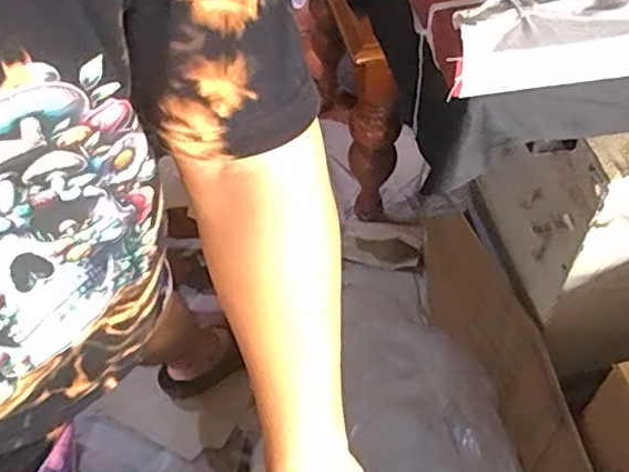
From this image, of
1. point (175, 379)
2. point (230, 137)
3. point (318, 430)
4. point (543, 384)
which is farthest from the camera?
point (175, 379)

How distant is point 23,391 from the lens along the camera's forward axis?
0.36 metres

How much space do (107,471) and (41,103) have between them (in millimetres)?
1115

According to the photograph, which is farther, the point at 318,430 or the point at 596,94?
the point at 596,94

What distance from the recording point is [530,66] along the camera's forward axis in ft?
1.70

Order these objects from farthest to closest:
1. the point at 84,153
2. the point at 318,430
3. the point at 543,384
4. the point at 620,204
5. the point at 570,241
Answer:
the point at 543,384 > the point at 570,241 > the point at 620,204 > the point at 318,430 > the point at 84,153

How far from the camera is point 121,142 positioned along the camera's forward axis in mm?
284

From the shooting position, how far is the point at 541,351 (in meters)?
0.81

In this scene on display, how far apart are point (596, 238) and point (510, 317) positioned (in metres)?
0.24

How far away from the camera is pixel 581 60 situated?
20.78 inches

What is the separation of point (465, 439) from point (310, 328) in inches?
20.76

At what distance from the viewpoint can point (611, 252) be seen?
694 mm

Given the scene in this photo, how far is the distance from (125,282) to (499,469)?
2.167 feet

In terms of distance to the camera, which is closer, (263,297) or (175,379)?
(263,297)

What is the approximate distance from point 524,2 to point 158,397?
39.84 inches

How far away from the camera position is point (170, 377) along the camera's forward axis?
4.130 ft

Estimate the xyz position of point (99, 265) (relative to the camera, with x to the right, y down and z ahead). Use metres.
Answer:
(-0.115, 0.014, 0.344)

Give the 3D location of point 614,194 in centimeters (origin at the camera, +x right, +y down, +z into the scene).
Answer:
(30.1, -4.2, 60.4)

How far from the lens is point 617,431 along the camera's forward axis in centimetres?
66.4

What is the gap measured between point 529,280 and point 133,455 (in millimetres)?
814

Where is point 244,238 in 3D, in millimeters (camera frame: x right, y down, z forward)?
(-40, 0, 359)

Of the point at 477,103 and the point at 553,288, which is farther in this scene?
the point at 553,288

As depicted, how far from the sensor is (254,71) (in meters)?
0.29
